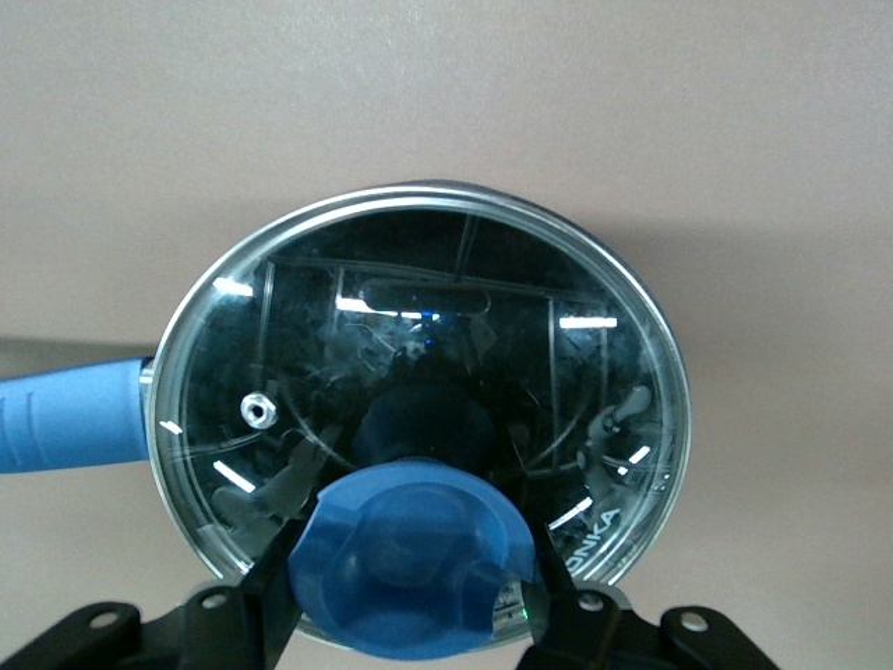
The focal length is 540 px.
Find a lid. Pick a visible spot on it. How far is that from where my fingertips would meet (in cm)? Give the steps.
Where the fingertips would meet: pixel (416, 545), depth ≈ 16.4 cm
Lid: pixel (444, 321), depth ≈ 16.2 cm
Ahead = object depth - fingertip depth = 16.2 - 16.4 = -0.2 cm
Right of the fingertips ≈ 0.8 cm
Down from the fingertips ≈ -6.8 cm
Total distance = sqrt(ahead^2 + right^2 + down^2) = sqrt((-0.2)^2 + 0.8^2 + (-6.8)^2) = 6.8 cm
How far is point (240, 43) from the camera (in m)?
0.210
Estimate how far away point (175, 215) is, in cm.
23.4
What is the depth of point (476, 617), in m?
0.130
